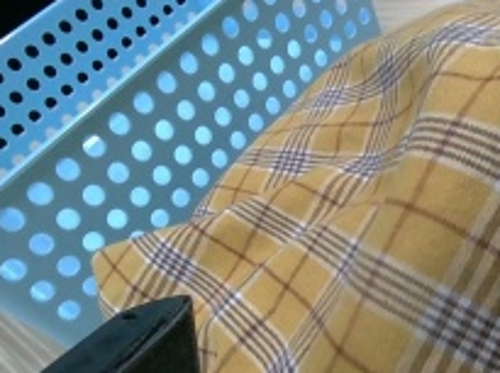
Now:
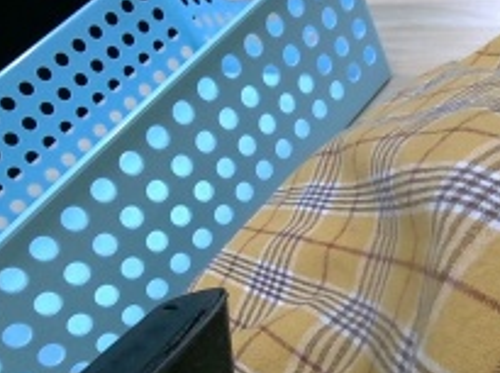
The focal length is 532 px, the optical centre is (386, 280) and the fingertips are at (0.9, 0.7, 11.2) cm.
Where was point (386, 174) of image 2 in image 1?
[389, 57]
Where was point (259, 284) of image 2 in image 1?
[282, 164]
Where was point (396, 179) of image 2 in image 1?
[398, 55]
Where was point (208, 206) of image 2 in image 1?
[225, 130]
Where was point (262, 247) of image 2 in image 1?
[283, 138]
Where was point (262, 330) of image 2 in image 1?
[290, 183]
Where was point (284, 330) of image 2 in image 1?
[308, 179]
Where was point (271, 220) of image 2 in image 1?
[289, 122]
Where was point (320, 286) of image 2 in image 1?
[334, 156]
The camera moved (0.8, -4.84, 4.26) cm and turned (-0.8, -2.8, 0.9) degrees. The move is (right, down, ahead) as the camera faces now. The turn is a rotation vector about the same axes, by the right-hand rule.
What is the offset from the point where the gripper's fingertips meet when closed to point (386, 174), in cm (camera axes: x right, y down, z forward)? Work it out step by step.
Match in image 1: (389, 57)
Lens distortion: small
Corrected for the turn = (389, 57) rotated by (0.8, 2.8, -0.9) degrees = (412, 48)
Parallax in y = 48 - 174 = -126 px
Pixels from centre = 48 - 280 = -232 px
Depth = (focal length · move down - pixels from centre · move ahead) / parallax = (532 · (-4.84) - (-232) · 4.26) / (-126) = (-2574.88 - (-988.32)) / (-126) = -1586.56 / (-126) = 12.6 cm
Right of the camera = (x - centre x) · depth / focal length = (386 - 386) · 12.6 / 532 = 0.0 cm
Down from the camera = (y - centre y) · depth / focal length = (174 - 280) · 12.6 / 532 = -2.5 cm
From the fingertips = (right, down, depth) - fingertips = (0.0, -2.5, 12.6) - (0.9, 0.7, 11.2) = (-0.9, -3.2, 1.4) cm
Would closing now pinch that exact spot? no
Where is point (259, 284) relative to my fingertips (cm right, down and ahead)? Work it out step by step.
Match in image 1: (282, 164)
Lens distortion: small
Corrected for the turn = (282, 164) rotated by (0.8, 2.8, -0.9) degrees = (307, 159)
Parallax in y = 159 - 284 = -125 px
Pixels from centre = 159 - 280 = -121 px
Depth = (focal length · move down - pixels from centre · move ahead) / parallax = (532 · (-4.84) - (-121) · 4.26) / (-125) = (-2574.88 - (-515.46)) / (-125) = -2059.42 / (-125) = 16.5 cm
Right of the camera = (x - centre x) · depth / focal length = (259 - 386) · 16.5 / 532 = -3.9 cm
Down from the camera = (y - centre y) · depth / focal length = (284 - 280) · 16.5 / 532 = 0.1 cm
From the fingertips = (right, down, depth) - fingertips = (-3.9, 0.1, 16.5) - (0.9, 0.7, 11.2) = (-4.8, -0.6, 5.3) cm
Would closing now pinch that exact spot? no
